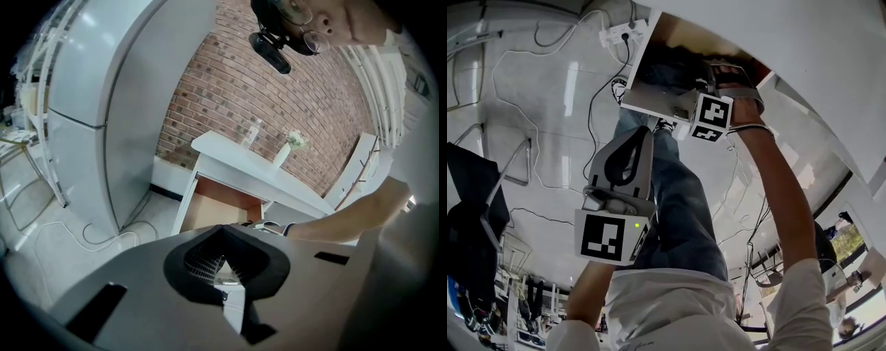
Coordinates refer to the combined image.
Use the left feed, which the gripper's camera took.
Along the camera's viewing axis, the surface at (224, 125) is 72 cm out.
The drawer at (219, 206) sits 42 cm from the camera.
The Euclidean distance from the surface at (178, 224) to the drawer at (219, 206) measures 21 cm.
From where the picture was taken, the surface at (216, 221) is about 38 cm away.
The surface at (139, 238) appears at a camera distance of 52 cm.
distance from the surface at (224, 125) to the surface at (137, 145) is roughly 57 cm
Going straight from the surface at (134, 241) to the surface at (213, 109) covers 105 cm.
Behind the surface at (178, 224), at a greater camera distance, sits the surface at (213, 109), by 43 cm.
